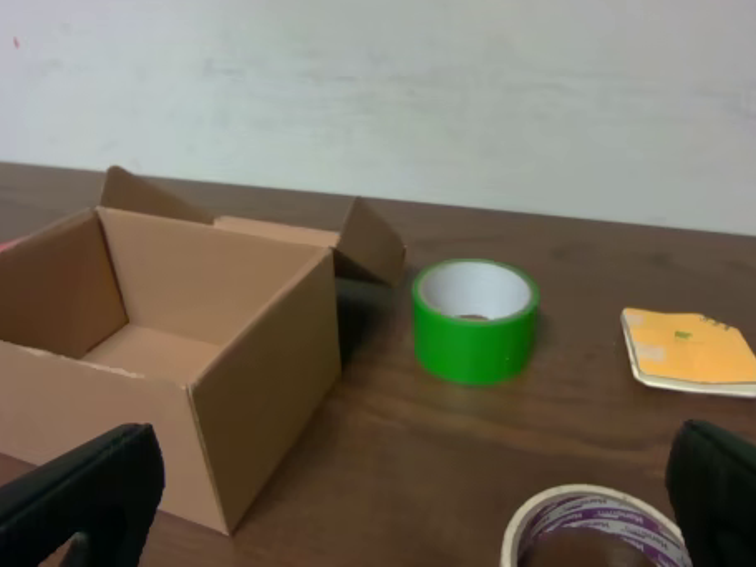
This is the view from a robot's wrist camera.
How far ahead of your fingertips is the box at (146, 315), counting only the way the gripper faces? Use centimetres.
About 29 centimetres.
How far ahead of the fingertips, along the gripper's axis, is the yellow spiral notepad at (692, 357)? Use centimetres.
Looks like 23 centimetres.
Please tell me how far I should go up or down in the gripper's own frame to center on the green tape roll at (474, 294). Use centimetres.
The TCP, moving up or down in the gripper's frame to center on the green tape roll at (474, 294), needs to go 12 centimetres down.
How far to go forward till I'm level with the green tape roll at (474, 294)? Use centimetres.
30 centimetres.
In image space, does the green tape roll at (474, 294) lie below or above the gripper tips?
The green tape roll at (474, 294) appears above the gripper tips in the photo.
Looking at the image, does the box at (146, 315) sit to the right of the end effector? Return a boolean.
False
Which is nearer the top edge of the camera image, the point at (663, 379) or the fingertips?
The point at (663, 379) is closer to the top edge than the fingertips.
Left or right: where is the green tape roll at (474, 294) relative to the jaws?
Right!
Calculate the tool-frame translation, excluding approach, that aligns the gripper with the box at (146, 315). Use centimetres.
To line the gripper up with the box at (146, 315) in its own frame, it should move 20 centimetres to the left and 13 centimetres down.
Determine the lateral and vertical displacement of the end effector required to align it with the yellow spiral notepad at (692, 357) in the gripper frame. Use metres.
You'd move 0.19 metres to the right and 0.13 metres down.
